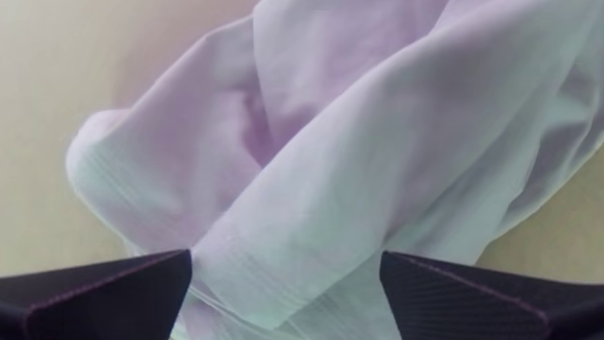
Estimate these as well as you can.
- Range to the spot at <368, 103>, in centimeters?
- ~10.8 centimeters
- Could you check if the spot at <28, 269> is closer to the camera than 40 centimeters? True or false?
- True
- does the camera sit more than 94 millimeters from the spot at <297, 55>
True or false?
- True
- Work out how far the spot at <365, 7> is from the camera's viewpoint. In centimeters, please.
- ~13.9 centimeters
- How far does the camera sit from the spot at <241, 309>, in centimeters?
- ~12.0 centimeters
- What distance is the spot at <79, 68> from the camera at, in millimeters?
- ~185 millimeters
